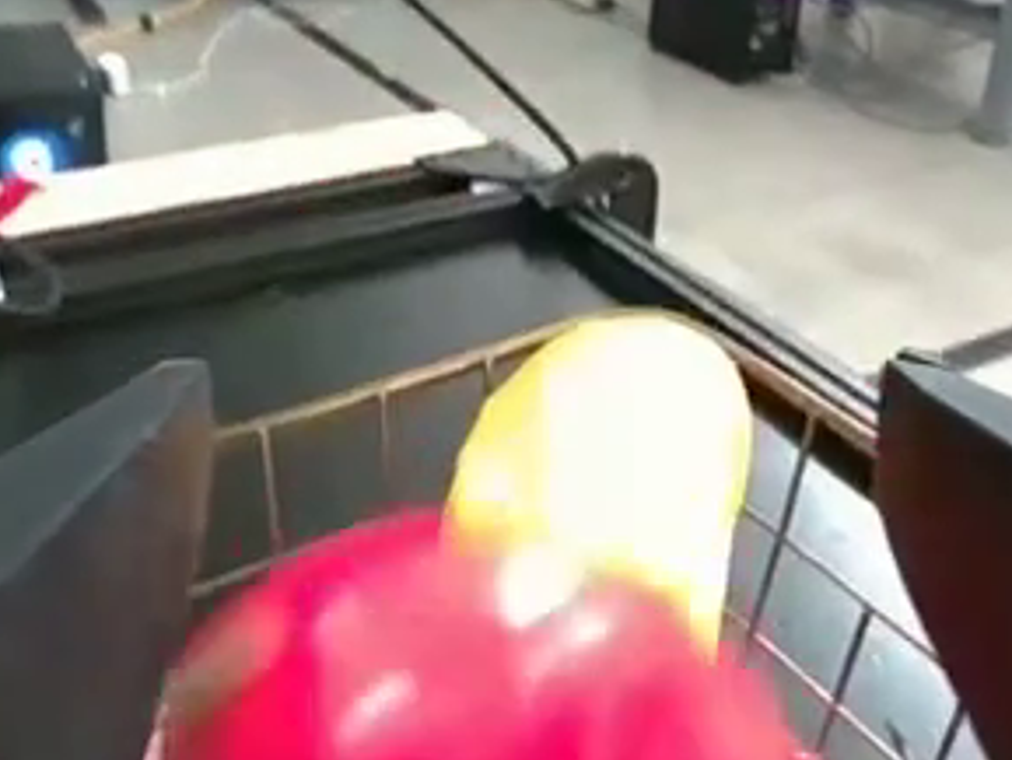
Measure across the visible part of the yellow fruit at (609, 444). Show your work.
Actual size ≈ 6.0 cm
Edge pixels: (491, 393), (744, 503)
Apparent size = sqrt((744 - 491)^2 + (503 - 393)^2) = 276 px
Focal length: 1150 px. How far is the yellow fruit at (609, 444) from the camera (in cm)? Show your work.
Depth = focal length * actual size / apparent size = 1150 * 6.0 / 276 = 25.0 cm
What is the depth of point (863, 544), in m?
0.394
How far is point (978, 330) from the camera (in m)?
2.161
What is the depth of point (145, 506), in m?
0.087
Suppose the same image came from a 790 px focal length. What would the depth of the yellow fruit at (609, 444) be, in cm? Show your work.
Depth = focal length * actual size / apparent size = 790 * 6.0 / 276 = 17.2 cm
